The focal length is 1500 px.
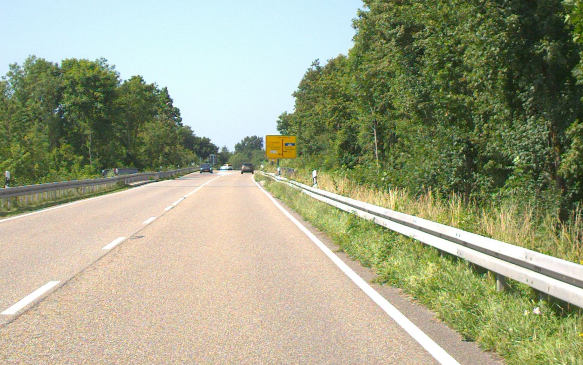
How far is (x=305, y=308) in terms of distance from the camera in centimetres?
1578

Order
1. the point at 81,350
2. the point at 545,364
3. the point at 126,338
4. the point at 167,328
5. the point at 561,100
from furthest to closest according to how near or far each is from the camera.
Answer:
the point at 561,100 > the point at 167,328 > the point at 126,338 > the point at 81,350 > the point at 545,364

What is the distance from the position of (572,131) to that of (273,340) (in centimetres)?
1898

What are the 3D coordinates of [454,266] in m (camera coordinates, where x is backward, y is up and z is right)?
(-17.81, -0.98, 1.92)

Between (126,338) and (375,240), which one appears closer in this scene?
(126,338)

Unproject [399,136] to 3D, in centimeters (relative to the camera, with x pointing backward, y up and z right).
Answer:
(-6677, 204, 479)

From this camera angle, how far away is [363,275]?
20.3 metres

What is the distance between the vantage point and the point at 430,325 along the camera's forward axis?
14211 mm

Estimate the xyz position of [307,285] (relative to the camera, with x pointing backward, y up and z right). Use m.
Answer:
(-18.76, -1.27, 0.21)

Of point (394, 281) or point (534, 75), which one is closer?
point (394, 281)

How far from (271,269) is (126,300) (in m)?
5.12

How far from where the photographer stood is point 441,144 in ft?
152

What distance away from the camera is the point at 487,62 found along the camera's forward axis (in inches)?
1348

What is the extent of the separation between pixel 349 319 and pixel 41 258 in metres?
9.93

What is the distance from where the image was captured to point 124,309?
50.6ft

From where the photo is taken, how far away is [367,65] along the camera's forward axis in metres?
75.8

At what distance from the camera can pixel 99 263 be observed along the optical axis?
22.3 metres

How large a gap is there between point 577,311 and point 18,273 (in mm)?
9829

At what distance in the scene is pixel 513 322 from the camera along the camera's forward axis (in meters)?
11.8

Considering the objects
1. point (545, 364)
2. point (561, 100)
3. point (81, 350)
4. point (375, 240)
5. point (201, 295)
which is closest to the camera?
point (545, 364)

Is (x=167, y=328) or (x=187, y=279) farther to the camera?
(x=187, y=279)

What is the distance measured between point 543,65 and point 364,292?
14486 millimetres

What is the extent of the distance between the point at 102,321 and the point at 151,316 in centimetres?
66
